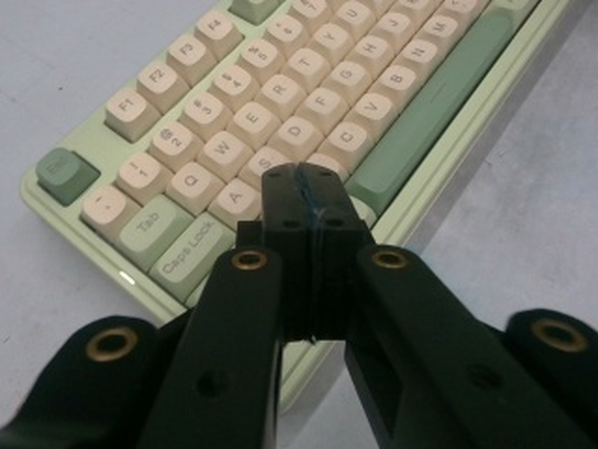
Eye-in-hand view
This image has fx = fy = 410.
Q1. The green space bar seen at x=428, y=103 closer than 3.3 inches to the lens? Yes or no?
A1. No.

Q2. How much farther off is pixel x=8, y=345 than pixel x=213, y=337?
A2. Approximately 4.1 inches.

Q3. Are the camera and pixel x=337, y=208 separated by more than 6.2 inches? Yes or no?
A3. No.

